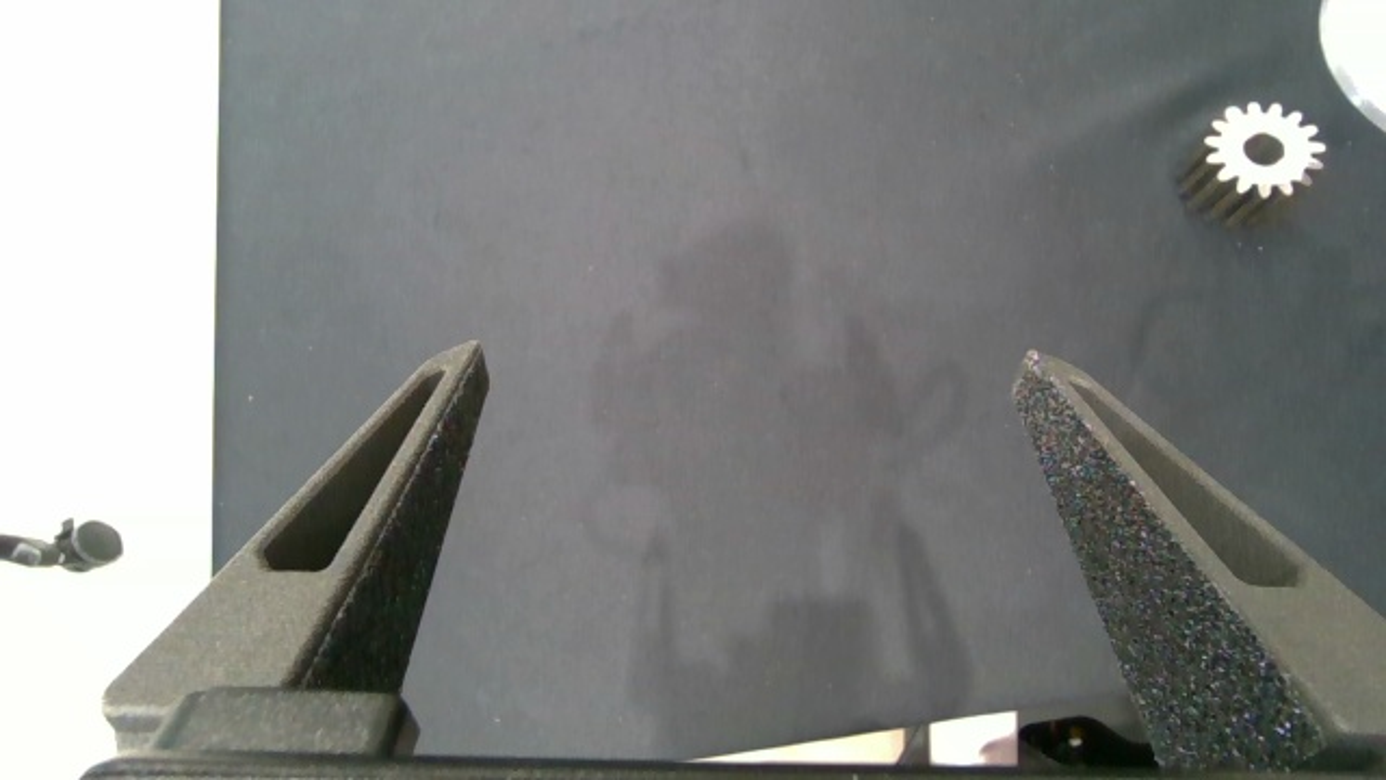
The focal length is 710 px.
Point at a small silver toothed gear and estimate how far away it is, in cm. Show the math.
Position in the image: (1252, 161)
Edges: (1206, 138), (1294, 189)
Apparent span = √((1294 - 1206)² + (189 - 138)²) = 102 px
Actual span ≈ 3.7 cm
Depth = focal length · actual span / apparent span = 710 · 3.7 / 102 = 25.8 cm
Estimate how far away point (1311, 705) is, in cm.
6.5
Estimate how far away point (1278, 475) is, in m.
0.272
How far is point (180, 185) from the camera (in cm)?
37.7
